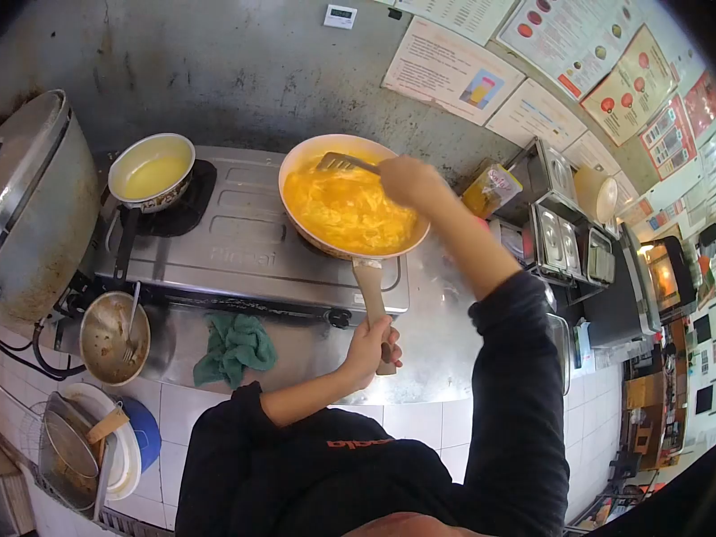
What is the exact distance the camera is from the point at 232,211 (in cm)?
51.3

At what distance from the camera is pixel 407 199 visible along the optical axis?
29.6 centimetres

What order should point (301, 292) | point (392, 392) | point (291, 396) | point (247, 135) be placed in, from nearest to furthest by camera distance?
1. point (291, 396)
2. point (301, 292)
3. point (392, 392)
4. point (247, 135)

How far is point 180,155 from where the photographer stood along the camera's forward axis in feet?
1.43

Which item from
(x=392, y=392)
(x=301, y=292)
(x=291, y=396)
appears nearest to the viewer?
(x=291, y=396)

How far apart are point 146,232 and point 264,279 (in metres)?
0.28

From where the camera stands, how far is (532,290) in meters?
0.25

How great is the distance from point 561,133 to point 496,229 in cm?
39.7

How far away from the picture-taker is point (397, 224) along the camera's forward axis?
539mm

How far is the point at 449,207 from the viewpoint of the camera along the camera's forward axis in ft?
0.91

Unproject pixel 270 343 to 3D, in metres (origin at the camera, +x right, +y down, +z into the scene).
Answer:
(-0.173, 0.148, 0.512)

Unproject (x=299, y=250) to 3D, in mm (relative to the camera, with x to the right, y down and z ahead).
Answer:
(-114, -35, 527)

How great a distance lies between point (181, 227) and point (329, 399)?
42.8cm

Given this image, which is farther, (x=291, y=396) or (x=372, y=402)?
(x=372, y=402)

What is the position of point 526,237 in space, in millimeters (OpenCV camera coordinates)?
(520, -102, 730)

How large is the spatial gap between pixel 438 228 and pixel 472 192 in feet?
1.99

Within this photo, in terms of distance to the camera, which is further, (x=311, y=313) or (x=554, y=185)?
(x=554, y=185)

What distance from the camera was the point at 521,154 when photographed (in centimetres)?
68.7

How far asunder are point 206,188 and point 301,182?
8.45 inches

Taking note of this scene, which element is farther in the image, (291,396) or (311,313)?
(311,313)

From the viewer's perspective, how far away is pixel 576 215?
0.84 metres

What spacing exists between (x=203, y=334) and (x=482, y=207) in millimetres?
846

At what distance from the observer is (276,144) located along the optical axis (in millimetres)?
704
